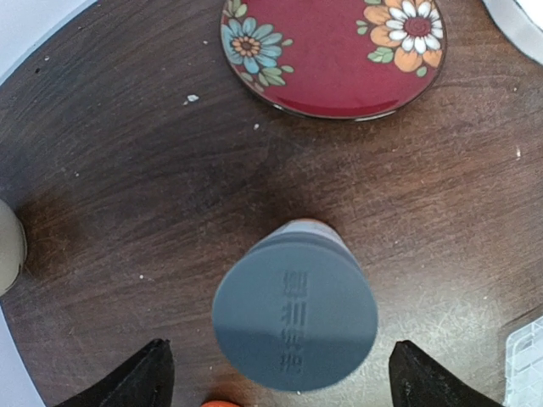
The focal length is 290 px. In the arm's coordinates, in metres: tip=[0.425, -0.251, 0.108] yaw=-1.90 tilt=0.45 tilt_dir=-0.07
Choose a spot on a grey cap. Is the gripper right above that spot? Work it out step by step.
Grey cap: pixel (294, 316)
Going straight down, the gripper lands at: (282, 360)
Gap right in the picture ≈ 0.005 m
Gap up in the picture ≈ 0.022 m
Picture right, in the arm's axes = (cos(yaw), sin(yaw)) = (cos(-1.90), sin(-1.90)) = (-0.323, -0.946)
Picture up, in the arm's axes = (-sin(yaw), cos(yaw)) = (0.946, -0.323)
Move = gap right · picture right + gap up · picture up = 0.005 · (-0.323, -0.946) + 0.022 · (0.946, -0.323) = (0.019, -0.012) m
New position = tip + move = (0.425, -0.251) + (0.019, -0.012) = (0.444, -0.263) m
Length of the move = √(0.019² + (-0.012)²) = 0.022 m
Lined up (within 0.02 m)? 0.022 ≥ 0.02, so no
